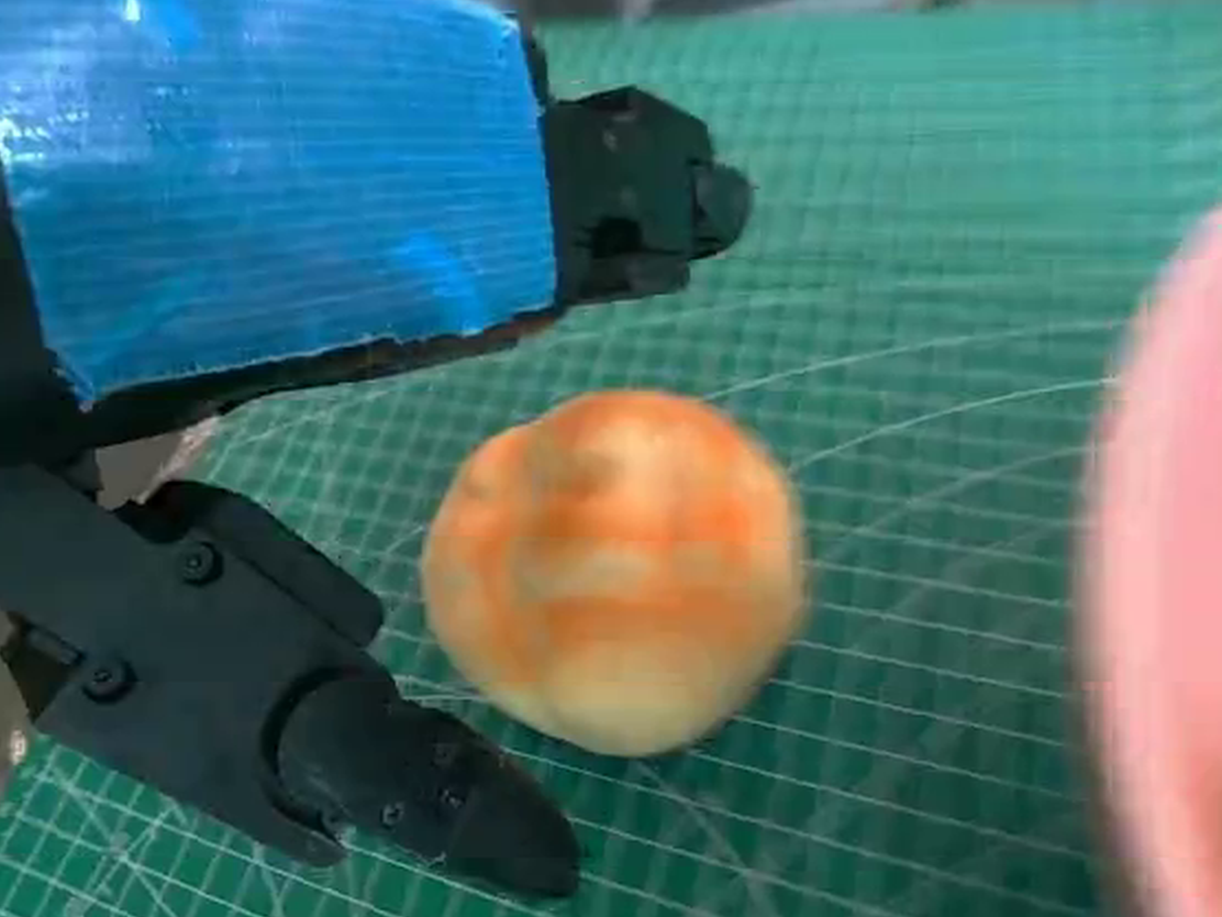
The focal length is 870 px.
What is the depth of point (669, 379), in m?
0.23
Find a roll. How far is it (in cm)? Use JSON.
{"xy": [614, 570], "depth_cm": 15.2}
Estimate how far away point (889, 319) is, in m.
0.22
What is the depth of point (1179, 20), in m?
0.26
